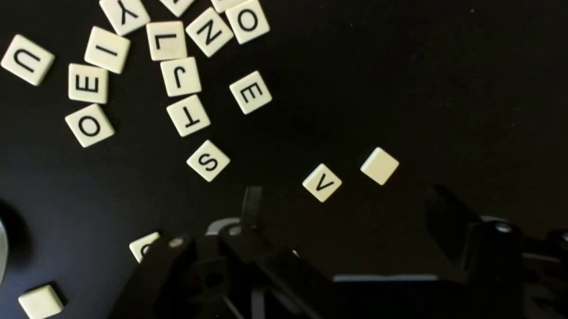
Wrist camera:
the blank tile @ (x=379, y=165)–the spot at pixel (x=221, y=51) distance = 12.2 cm
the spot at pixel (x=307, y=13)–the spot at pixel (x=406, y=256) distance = 17.9 cm
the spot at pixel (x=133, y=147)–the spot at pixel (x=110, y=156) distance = 1.4 cm
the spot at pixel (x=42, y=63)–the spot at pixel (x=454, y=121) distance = 24.4 cm
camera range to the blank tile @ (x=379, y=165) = 22.7 cm
